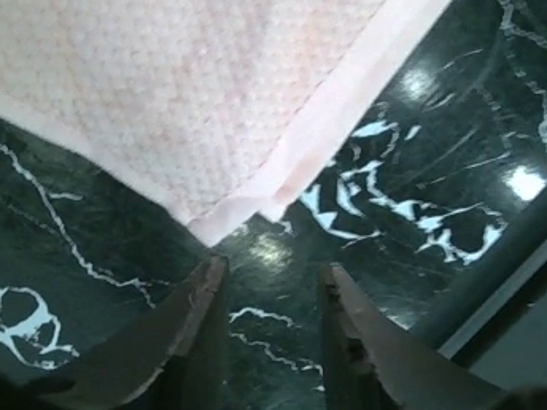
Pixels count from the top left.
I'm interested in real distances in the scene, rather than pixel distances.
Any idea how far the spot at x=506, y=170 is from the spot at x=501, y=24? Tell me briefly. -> Around 0.058 m.
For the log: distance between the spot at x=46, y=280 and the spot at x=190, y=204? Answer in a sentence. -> I'd say 0.058 m.
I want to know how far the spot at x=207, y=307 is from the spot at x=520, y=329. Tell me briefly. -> Straight line: 0.215 m.
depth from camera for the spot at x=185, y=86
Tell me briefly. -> Estimated at 0.205 m.
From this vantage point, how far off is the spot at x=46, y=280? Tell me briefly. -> 0.223 m from the camera.
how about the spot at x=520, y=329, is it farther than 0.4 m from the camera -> no
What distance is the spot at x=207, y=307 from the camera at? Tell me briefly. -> About 0.107 m from the camera.
